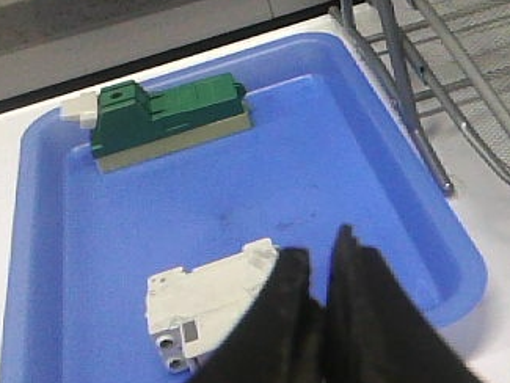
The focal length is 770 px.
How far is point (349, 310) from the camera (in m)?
0.10
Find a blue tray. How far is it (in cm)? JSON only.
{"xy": [325, 160], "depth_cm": 54.0}
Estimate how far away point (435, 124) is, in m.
0.56
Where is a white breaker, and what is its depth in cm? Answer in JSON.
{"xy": [193, 306], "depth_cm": 40.9}
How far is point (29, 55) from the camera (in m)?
0.67
